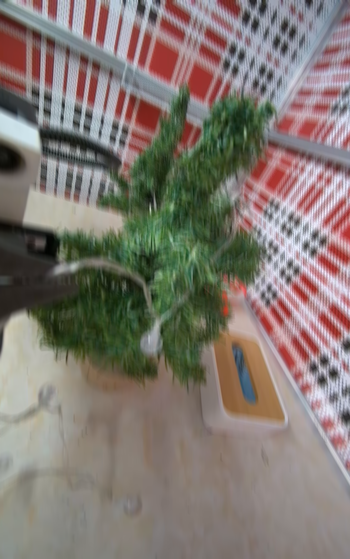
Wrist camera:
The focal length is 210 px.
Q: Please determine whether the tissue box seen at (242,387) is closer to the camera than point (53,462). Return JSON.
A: {"answer": false}
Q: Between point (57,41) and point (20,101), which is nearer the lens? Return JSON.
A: {"answer": "point (20,101)"}
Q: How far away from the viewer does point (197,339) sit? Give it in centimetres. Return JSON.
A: {"answer_cm": 20.1}
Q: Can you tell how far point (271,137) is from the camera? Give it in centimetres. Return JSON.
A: {"answer_cm": 74.4}
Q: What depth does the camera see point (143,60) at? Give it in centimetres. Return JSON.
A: {"answer_cm": 61.9}
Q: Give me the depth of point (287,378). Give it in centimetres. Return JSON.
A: {"answer_cm": 53.6}
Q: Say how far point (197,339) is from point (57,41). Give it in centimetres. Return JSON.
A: {"answer_cm": 85.8}
